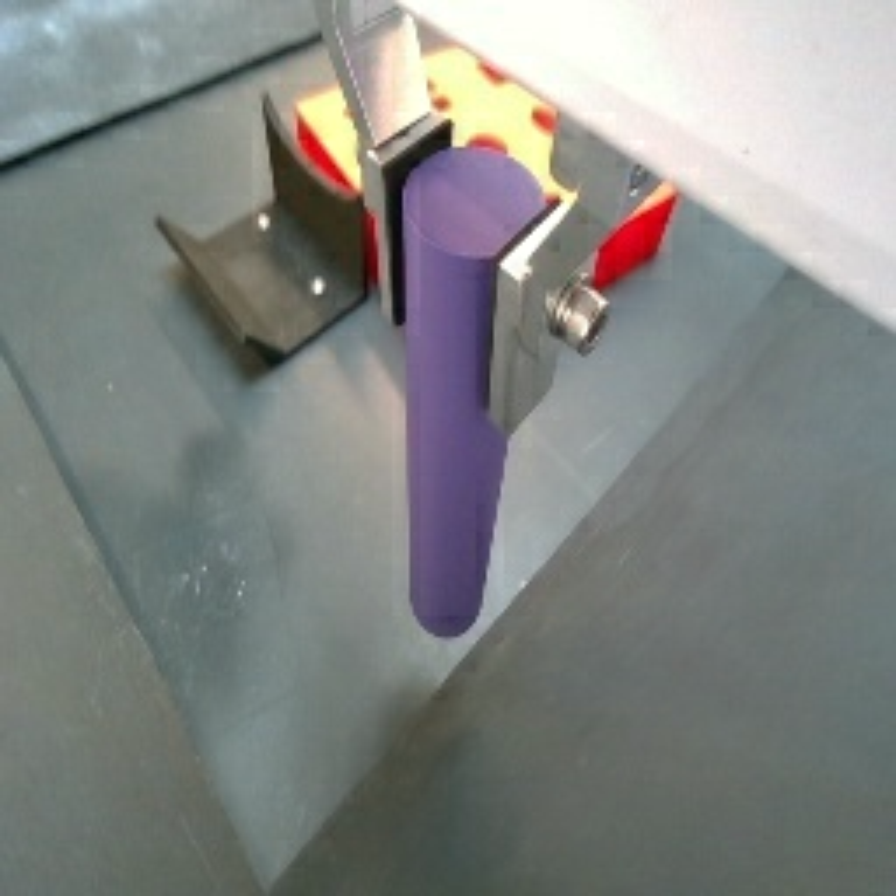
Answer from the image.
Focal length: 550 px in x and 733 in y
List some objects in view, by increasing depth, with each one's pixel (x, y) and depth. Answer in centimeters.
black plastic bracket: [281, 274], 41.9 cm
red and yellow block: [488, 110], 46.8 cm

